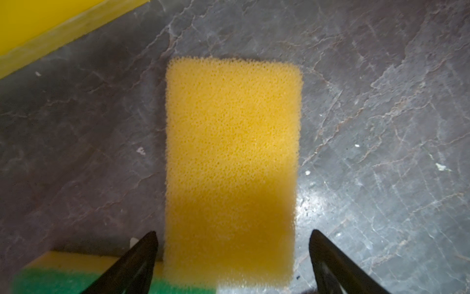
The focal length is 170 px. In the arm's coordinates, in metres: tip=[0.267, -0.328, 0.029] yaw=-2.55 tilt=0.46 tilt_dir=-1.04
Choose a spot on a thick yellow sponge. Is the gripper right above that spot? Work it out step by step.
Thick yellow sponge: at (250, 254)
Spot straight below the gripper: (233, 239)
Gap right in the image ≈ 0.009 m
Gap up in the image ≈ -0.003 m
Image right, in the arm's axes = (cos(yaw), sin(yaw)) = (cos(-2.55), sin(-2.55)) = (-0.830, -0.558)
Image up, in the arm's axes = (-sin(yaw), cos(yaw)) = (0.558, -0.830)
Move = gap right · image right + gap up · image up = 0.009 · (-0.830, -0.558) + (-0.003) · (0.558, -0.830) = (-0.009, -0.003) m
Target = tip + move = (0.267, -0.328) + (-0.009, -0.003) = (0.258, -0.331) m
Length of the move = √((-0.009)² + (-0.003)²) = 0.009 m
Lined up (within 0.02 m)? 0.009 < 0.02, so yes
